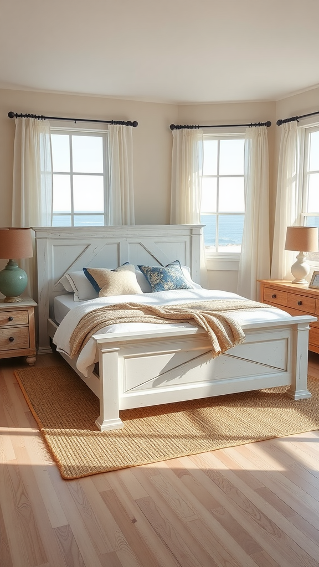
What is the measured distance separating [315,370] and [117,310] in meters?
1.95

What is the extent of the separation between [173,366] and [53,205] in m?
2.60

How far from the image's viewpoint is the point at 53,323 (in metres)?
4.60

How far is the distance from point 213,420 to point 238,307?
895 millimetres

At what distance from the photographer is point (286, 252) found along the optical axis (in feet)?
17.4

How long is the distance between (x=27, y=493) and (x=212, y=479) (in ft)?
2.99

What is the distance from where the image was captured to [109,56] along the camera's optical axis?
12.9 ft

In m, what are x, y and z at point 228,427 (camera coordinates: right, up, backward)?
(0.43, -0.91, -3.12)

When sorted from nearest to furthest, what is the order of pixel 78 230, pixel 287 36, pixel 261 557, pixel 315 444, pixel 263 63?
pixel 261 557
pixel 315 444
pixel 287 36
pixel 263 63
pixel 78 230

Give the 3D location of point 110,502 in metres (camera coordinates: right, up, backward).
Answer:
(-0.23, -1.02, -2.30)

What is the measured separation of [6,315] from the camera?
4.25 m

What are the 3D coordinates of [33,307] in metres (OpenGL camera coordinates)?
(-1.11, -0.21, -4.35)

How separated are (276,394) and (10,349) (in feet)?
7.40

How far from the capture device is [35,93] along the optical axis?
4.90m

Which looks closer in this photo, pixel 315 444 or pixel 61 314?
pixel 315 444

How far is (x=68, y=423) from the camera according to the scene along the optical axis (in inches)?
126

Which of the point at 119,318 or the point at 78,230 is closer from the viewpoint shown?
the point at 119,318

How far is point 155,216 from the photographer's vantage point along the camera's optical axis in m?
5.56

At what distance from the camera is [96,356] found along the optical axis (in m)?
3.16

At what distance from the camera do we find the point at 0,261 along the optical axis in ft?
15.9

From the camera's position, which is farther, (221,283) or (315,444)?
(221,283)

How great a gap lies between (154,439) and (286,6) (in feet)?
8.93

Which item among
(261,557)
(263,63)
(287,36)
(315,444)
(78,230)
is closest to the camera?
(261,557)
